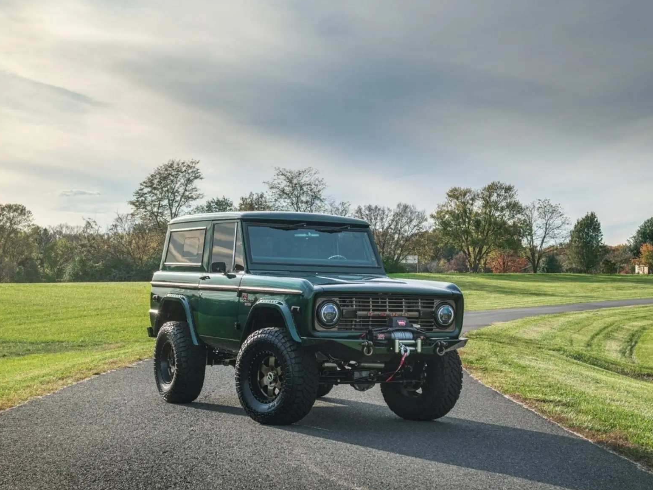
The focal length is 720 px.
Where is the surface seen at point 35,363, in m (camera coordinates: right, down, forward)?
(-7.98, 3.25, 19.51)

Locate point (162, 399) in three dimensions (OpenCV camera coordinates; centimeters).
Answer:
(-228, 215, 994)

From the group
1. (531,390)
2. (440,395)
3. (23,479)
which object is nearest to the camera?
(23,479)

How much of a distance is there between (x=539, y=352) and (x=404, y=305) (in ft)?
48.7

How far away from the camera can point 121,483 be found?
569cm

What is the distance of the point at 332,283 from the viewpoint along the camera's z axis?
25.8 feet

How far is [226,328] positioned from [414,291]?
2.42 metres

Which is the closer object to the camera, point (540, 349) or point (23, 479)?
point (23, 479)

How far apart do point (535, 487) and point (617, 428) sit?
3.38m

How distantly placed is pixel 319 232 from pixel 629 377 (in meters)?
15.3

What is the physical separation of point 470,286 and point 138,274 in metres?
30.7

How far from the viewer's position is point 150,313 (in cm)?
1098

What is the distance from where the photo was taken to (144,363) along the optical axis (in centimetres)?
1490

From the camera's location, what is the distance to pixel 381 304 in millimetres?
7909

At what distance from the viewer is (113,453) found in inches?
262

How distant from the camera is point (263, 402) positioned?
26.4ft

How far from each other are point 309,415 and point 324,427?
786mm

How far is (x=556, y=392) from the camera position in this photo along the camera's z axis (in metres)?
11.9

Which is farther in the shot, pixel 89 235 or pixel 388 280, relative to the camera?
pixel 89 235

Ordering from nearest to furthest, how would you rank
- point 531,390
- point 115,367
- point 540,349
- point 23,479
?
point 23,479, point 531,390, point 115,367, point 540,349

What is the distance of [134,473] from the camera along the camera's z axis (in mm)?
5969

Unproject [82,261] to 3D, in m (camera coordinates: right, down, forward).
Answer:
(-23.78, 1.64, 69.66)

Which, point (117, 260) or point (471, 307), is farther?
point (117, 260)
